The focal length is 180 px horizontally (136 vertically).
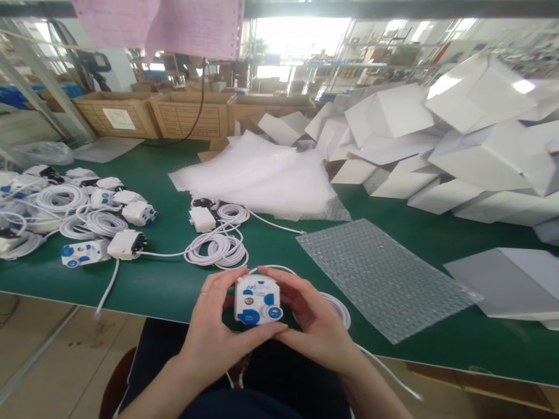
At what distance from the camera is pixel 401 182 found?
0.570 metres

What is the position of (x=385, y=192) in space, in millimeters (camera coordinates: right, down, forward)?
(282, -61, 602)

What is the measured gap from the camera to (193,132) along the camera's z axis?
0.750 meters

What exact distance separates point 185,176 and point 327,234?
38.9 centimetres

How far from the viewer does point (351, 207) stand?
70.6cm

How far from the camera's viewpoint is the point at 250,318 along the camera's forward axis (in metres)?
0.205

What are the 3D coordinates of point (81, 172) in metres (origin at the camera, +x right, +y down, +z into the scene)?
(-0.559, -0.142, 0.414)

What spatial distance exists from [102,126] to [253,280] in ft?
3.363

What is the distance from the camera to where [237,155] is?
18.77 inches

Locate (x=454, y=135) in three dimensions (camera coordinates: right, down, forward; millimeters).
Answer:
(328, -191, 457)

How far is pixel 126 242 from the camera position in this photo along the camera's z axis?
0.930 ft

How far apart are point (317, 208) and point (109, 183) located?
1.724ft

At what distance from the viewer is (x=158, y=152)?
0.871 meters

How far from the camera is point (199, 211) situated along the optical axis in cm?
38.0

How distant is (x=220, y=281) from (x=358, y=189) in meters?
0.593

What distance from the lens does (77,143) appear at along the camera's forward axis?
2.133ft

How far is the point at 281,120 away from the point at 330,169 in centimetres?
24.4
